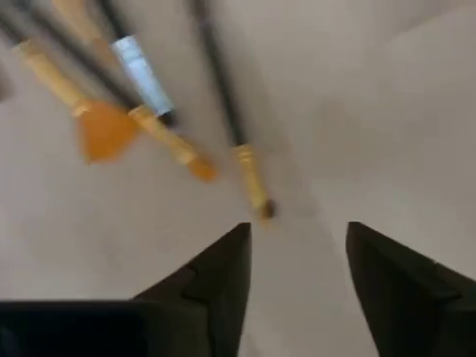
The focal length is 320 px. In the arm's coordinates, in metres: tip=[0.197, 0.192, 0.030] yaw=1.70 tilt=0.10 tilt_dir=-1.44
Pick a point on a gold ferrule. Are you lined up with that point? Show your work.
Gold ferrule: pixel (244, 154)
Going straight down, the gripper lands at: (299, 193)
Error right in the image ≈ -0.025 m
Error up in the image ≈ 0.017 m
Image right, in the arm's axes = (cos(yaw), sin(yaw)) = (cos(1.70), sin(1.70)) = (-0.129, 0.992)
Image up, in the arm's axes = (-sin(yaw), cos(yaw)) = (-0.992, -0.129)
Move = error right × image right + error up × image up = -0.025 × (-0.129, 0.992) + 0.017 × (-0.992, -0.129) = (-0.014, -0.027) m
New position = tip + move = (0.197, 0.192) + (-0.014, -0.027) = (0.183, 0.165) m
Length of the move = √((-0.014)² + (-0.027)²) = 0.030 m
Lined up (within 0.02 m)? 0.030 ≥ 0.02, so no
